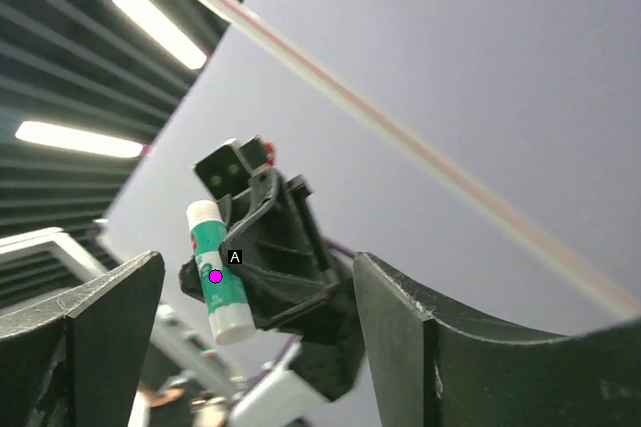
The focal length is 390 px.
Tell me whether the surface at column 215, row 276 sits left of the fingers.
yes
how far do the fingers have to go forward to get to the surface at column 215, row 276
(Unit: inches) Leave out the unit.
0.5
